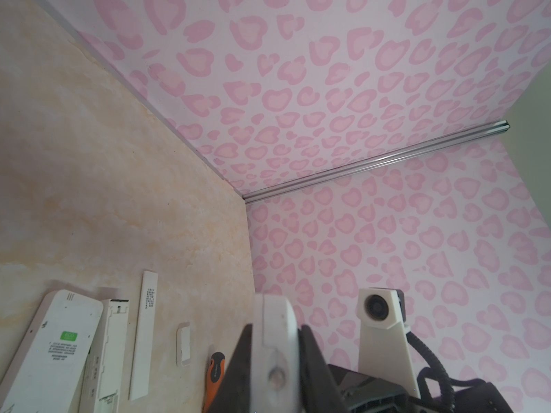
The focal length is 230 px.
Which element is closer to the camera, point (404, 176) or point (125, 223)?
point (125, 223)

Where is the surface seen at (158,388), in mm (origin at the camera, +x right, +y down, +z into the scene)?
(-170, 246, 335)

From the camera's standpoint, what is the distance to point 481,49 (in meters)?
0.535

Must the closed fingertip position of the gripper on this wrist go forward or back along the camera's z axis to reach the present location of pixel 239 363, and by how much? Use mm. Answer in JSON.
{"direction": "back", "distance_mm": 23}

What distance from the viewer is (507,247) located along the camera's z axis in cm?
70.9

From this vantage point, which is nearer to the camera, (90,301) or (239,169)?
(90,301)

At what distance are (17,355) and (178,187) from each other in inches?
13.31

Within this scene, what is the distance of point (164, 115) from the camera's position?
20.80 inches

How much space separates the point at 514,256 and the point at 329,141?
648mm

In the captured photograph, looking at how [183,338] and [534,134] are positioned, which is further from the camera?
[534,134]

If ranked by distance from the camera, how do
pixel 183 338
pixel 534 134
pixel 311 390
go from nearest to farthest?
pixel 311 390, pixel 183 338, pixel 534 134

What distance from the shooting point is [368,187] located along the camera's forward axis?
0.867 m

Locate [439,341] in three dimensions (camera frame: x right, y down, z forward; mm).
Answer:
(493, 379, 690)

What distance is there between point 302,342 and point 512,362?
924mm

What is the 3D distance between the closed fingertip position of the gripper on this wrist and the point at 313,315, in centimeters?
77.7

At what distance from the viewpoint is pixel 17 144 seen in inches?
9.33

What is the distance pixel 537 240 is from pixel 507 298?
0.192m

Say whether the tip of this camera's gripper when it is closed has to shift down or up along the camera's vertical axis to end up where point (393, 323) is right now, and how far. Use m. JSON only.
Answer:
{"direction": "down", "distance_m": 0.045}

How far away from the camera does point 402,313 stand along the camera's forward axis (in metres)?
0.217

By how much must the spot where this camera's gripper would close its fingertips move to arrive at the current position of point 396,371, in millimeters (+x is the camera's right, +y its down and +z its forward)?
(107, 84, 108)

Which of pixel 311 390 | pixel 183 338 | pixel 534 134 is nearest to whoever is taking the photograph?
pixel 311 390

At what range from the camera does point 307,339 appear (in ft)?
0.268

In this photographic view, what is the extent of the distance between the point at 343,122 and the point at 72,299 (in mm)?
670

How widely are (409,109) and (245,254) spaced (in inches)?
25.74

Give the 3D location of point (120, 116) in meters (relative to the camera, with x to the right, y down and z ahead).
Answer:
(-0.257, -0.140, 0.383)

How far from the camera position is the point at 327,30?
432 mm

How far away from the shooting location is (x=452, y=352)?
0.676m
